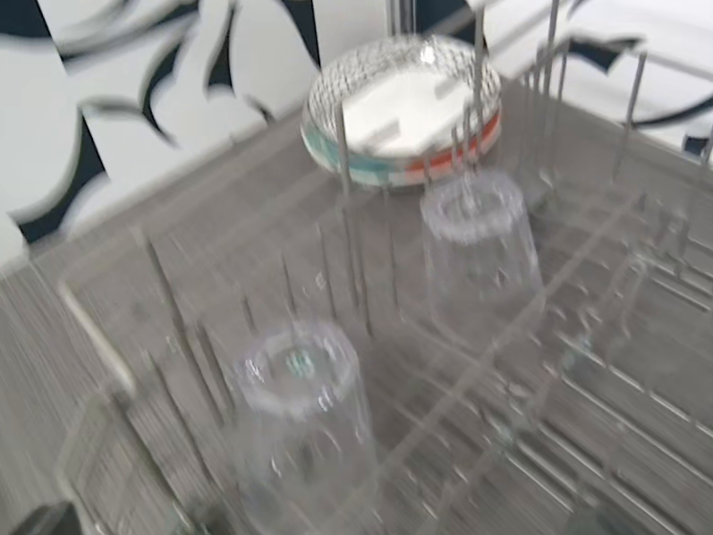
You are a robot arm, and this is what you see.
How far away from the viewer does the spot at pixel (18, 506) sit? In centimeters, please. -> I'd say 44.3 cm.
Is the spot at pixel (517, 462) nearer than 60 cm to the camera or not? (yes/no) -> yes
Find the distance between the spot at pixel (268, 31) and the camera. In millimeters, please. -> 742 mm.
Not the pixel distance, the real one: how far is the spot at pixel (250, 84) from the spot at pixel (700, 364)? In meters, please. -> Looks like 0.574 m.
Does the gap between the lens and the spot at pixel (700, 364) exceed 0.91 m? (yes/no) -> no
